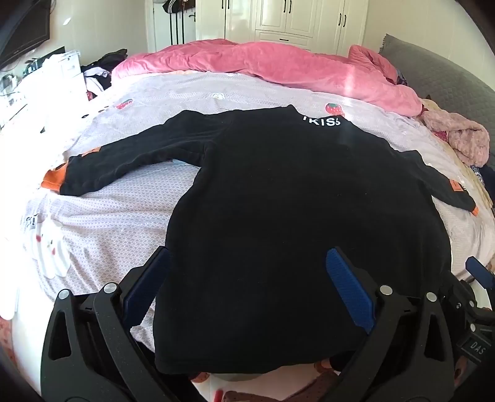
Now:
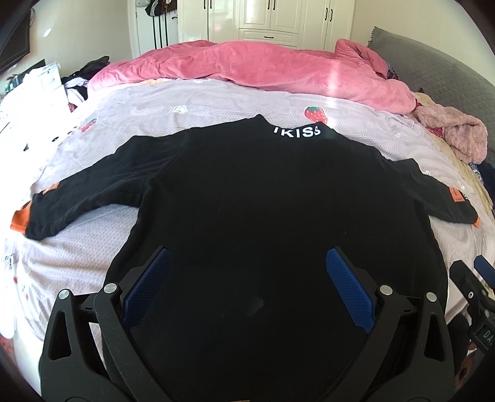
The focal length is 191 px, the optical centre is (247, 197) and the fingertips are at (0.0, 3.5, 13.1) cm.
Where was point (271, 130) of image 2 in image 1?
[301, 118]
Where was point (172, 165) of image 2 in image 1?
[224, 135]
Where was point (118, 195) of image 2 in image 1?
[180, 151]
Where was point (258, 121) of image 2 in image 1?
[290, 109]
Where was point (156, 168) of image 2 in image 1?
[210, 136]
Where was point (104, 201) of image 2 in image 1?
[166, 155]
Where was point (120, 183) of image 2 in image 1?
[179, 143]
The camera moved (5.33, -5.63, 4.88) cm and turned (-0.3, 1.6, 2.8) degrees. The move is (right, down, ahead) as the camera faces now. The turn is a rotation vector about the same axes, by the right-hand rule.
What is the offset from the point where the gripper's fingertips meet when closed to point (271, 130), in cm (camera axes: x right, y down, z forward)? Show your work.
Match in image 1: (301, 118)
Lens distortion: too large to triangulate
Estimated depth ~ 32.8 cm
Right of the camera ~ 4.3 cm
Down from the camera ~ -11.9 cm
From the fingertips = (right, down, depth) - fingertips = (4.3, -11.9, 32.8) - (0.0, 3.5, 13.1) = (4.3, -15.4, 19.7) cm
Between the fingers? no
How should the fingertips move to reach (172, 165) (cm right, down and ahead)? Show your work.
Match in image 1: (224, 135)
Lens distortion: too large to triangulate
Estimated depth ~ 24.8 cm
Right of the camera ~ -10.4 cm
Down from the camera ~ -4.3 cm
From the fingertips = (right, down, depth) - fingertips = (-10.4, -4.3, 24.8) - (0.0, 3.5, 13.1) = (-10.4, -7.8, 11.7) cm
Between the fingers? no
